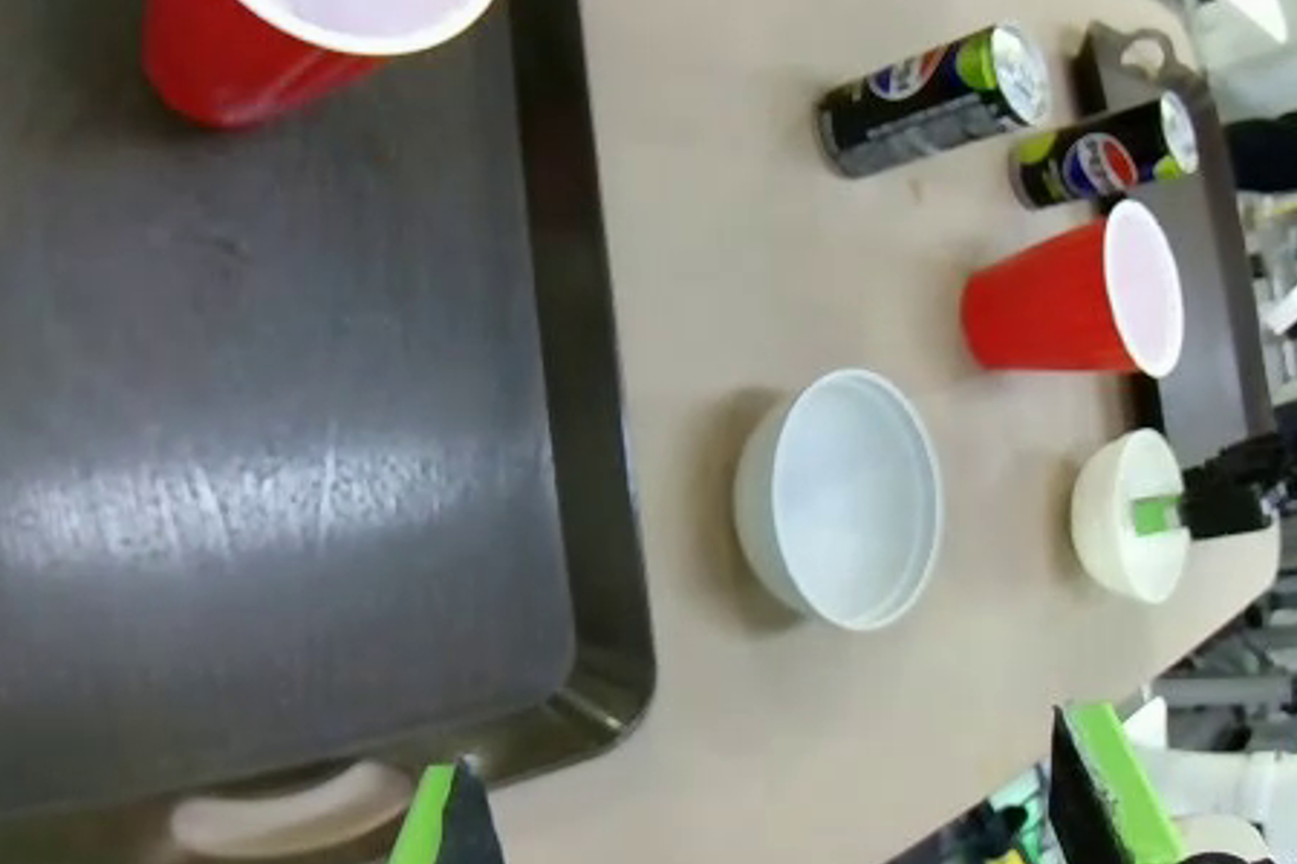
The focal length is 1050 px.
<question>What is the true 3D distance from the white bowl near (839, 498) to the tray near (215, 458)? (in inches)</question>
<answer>11.2</answer>
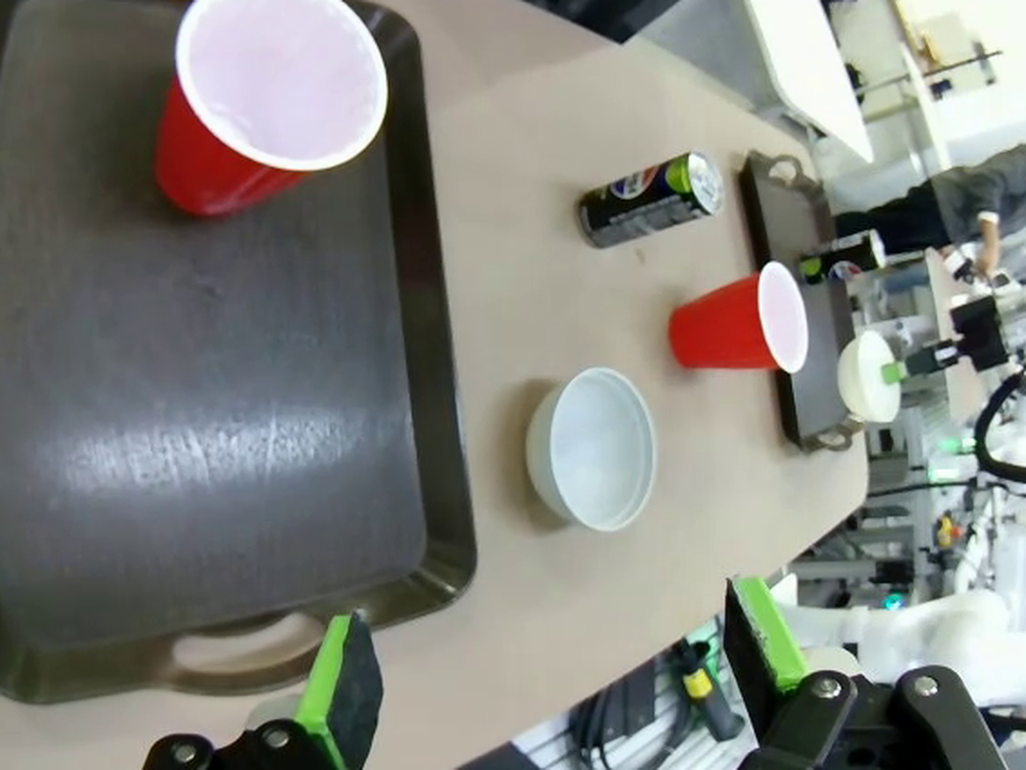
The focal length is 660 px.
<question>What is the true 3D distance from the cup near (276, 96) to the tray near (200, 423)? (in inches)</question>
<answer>6.6</answer>
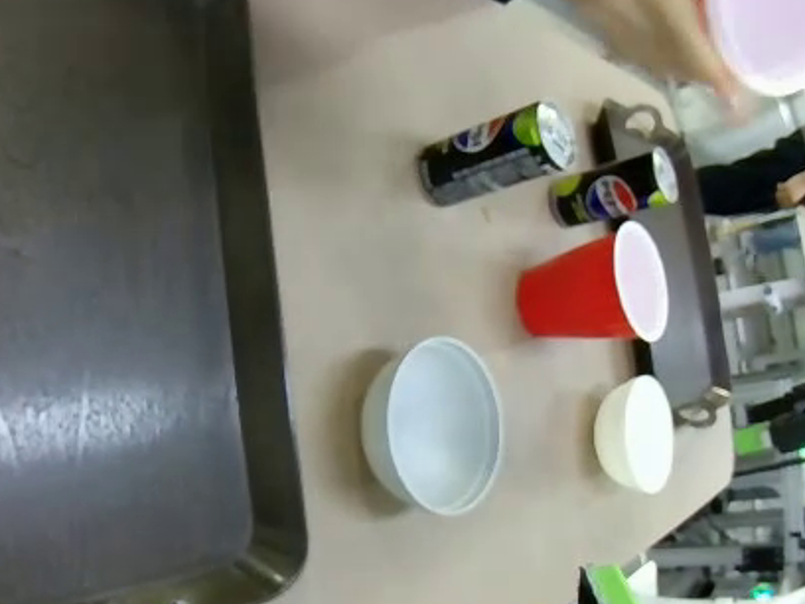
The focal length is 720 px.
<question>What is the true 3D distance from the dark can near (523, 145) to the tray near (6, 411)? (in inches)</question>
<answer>14.0</answer>
